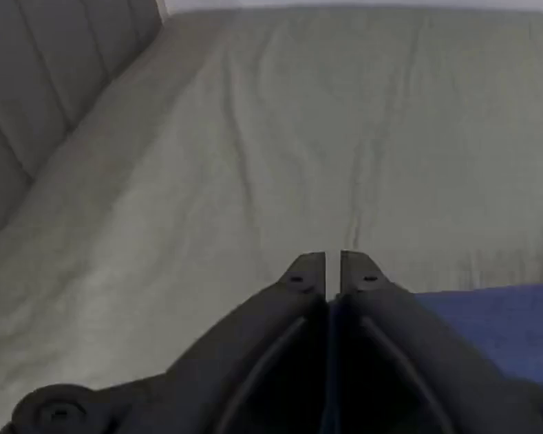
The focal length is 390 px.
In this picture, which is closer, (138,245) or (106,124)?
(138,245)

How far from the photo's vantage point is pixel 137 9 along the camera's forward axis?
848 mm

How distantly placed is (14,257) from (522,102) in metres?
0.879

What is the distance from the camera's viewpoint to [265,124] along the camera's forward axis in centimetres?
64.0

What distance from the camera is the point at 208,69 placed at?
776 millimetres

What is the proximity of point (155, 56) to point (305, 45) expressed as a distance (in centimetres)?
35.8

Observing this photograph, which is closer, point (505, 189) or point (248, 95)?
point (505, 189)

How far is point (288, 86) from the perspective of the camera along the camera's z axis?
0.697m

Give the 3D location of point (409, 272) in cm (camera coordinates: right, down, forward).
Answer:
(15.7, 7.1, 44.4)

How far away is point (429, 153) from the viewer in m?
0.544

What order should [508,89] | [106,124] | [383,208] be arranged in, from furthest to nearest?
[106,124] > [508,89] > [383,208]

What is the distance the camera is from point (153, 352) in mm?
435

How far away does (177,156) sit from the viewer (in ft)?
2.037

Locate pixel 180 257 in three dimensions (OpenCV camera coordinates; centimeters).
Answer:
(-11.7, 5.6, 50.7)

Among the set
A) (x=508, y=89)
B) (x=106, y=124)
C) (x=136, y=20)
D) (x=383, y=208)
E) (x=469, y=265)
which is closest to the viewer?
(x=469, y=265)

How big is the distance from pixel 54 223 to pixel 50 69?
0.943 feet

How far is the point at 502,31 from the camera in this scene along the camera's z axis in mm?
722

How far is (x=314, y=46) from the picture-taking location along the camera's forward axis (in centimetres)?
77.6

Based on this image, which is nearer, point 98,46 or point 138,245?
point 138,245

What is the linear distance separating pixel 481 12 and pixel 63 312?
1.070 m

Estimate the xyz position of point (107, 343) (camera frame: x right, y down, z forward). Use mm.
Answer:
(-195, 161, 445)

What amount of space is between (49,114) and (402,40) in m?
0.740

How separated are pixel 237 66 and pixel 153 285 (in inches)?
19.23
